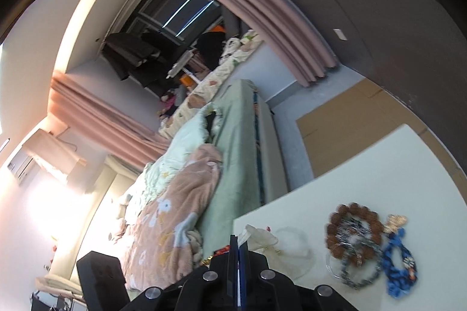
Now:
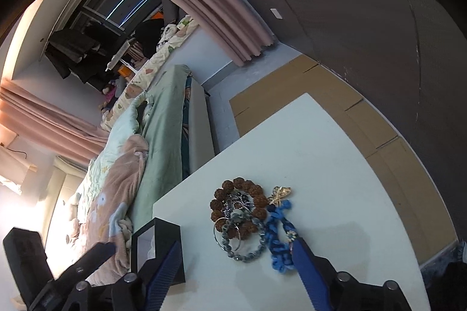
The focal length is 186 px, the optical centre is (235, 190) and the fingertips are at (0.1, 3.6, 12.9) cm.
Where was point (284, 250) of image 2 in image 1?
[401, 276]
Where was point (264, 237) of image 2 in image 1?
[381, 264]
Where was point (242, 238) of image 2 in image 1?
[359, 265]
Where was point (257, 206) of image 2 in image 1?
[375, 233]
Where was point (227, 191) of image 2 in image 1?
[341, 216]
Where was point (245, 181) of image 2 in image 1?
[361, 207]
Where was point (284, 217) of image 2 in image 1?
[402, 245]
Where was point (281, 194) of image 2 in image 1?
[397, 223]
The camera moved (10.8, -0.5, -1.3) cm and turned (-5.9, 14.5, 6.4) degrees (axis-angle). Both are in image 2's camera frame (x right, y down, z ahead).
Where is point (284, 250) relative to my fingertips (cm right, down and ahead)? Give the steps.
In image 1: (401, 276)
Lens distortion: too large to triangulate
Depth ≈ 20.2 cm
Right of the camera ≈ 5.7 cm
Down from the camera ≈ 6.9 cm
From the fingertips = (right, down, depth) − fingertips = (5.7, 6.9, 20.2) − (0.1, 3.6, 12.9) = (5.6, 3.3, 7.3) cm
Between the fingers? no
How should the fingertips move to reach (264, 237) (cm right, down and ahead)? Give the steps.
In image 1: (381, 264)
Lens distortion: too large to triangulate
Depth ≈ 22.8 cm
Right of the camera ≈ 3.7 cm
Down from the camera ≈ 5.9 cm
From the fingertips = (right, down, depth) − fingertips = (3.7, 5.9, 22.8) − (0.1, 3.6, 12.9) = (3.6, 2.3, 9.9) cm
Between the fingers? no
